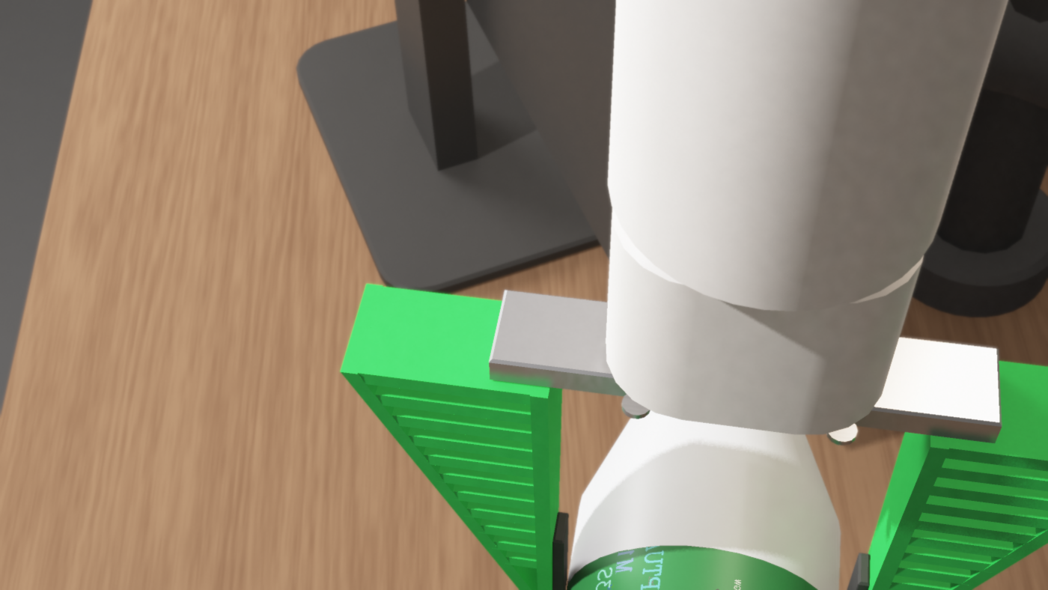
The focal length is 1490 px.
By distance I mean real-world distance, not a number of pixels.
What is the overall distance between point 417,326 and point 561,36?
38.8cm

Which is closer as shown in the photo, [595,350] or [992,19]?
[992,19]

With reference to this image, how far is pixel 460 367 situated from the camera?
0.261 m

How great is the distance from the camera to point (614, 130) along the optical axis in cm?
20.8

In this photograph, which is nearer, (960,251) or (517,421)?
(517,421)

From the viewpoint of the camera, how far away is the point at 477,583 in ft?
2.347

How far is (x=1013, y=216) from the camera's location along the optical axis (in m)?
0.766

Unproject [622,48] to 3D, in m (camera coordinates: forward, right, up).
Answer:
(0.194, 0.013, 0.032)

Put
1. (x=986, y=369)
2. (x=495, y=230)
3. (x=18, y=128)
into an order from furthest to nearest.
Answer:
(x=18, y=128) → (x=495, y=230) → (x=986, y=369)

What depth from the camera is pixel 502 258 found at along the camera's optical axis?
82.8 cm

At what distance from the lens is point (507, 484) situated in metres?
0.286

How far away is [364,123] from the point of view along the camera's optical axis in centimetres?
89.7

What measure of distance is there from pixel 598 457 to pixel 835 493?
0.119 meters

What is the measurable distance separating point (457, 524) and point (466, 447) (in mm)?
468

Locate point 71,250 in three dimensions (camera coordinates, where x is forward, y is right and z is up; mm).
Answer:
(855, -260, 26)

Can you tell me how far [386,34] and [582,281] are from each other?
23.1cm

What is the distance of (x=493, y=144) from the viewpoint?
0.883 m

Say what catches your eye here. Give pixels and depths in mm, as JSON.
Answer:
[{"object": "monitor", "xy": [456, 170], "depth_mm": 871}]
